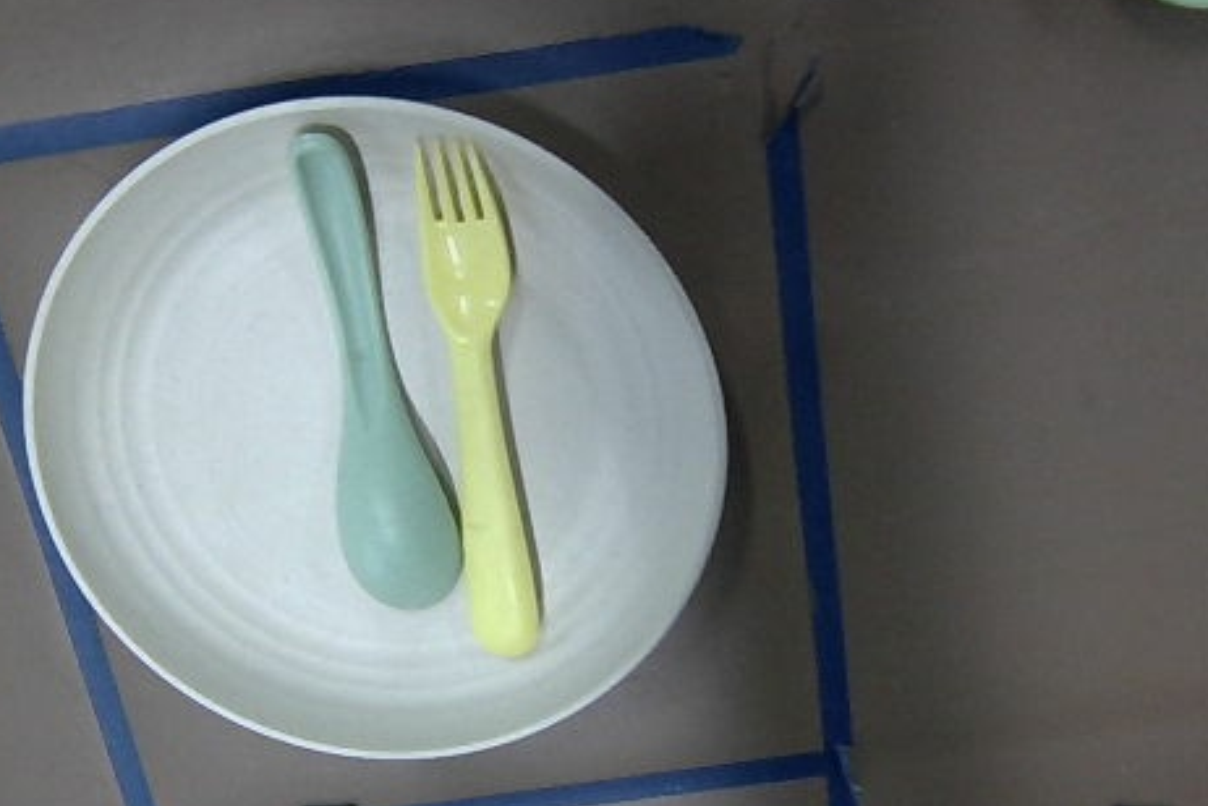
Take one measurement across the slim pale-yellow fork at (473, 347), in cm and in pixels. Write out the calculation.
Actual size ~ 16.0 cm
Edges: (457, 142), (498, 653)
Size in pixels = sqrt((498 - 457)**2 + (653 - 142)**2) = 513 px
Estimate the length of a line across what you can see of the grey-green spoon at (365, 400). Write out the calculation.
Actual size ~ 14.9 cm
Edges: (299, 133), (417, 605)
Size in pixels = sqrt((417 - 299)**2 + (605 - 133)**2) = 487 px
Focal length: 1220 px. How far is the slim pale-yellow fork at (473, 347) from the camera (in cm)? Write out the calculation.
Depth = focal length * actual size / size in pixels = 1220 * 16.0 / 513 = 38.1 cm
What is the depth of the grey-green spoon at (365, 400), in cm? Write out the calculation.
Depth = focal length * actual size / size in pixels = 1220 * 14.9 / 487 = 37.3 cm
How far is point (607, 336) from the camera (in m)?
0.37
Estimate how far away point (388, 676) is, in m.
0.40
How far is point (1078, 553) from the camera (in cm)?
39.9
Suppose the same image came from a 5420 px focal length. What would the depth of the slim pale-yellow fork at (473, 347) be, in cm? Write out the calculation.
Depth = focal length * actual size / size in pixels = 5420 * 16.0 / 513 = 169.0 cm
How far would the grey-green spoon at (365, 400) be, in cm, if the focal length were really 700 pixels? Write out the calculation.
Depth = focal length * actual size / size in pixels = 700 * 14.9 / 487 = 21.4 cm
